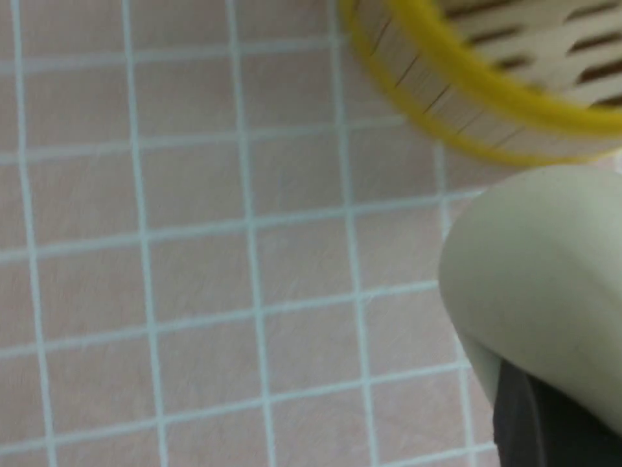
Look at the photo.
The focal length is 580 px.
**Question:** Locate the basket wall and estimate the distance from the camera (cm). It may not be in the frame, in which case answer "None".
**Answer:** [486, 123], 25 cm

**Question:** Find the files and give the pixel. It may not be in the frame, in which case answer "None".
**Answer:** None

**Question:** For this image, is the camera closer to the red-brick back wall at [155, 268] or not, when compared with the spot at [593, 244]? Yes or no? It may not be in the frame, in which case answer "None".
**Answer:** None

